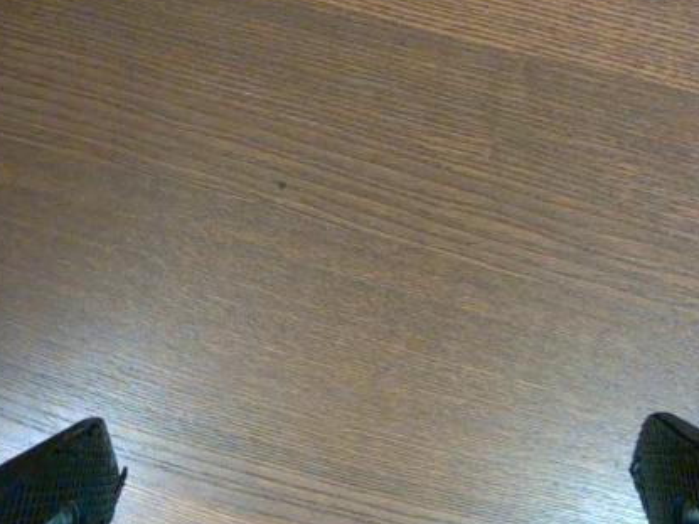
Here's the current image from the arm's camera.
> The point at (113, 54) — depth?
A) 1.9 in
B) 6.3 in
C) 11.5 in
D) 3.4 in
C)
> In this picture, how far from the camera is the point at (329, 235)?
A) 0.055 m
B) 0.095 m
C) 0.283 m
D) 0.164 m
C)
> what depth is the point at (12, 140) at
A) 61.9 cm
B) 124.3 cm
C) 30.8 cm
C)
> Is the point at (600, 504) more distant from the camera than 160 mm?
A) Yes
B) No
A)
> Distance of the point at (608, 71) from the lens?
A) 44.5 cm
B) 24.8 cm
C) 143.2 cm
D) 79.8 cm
B)
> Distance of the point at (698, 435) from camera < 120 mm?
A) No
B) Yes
B)
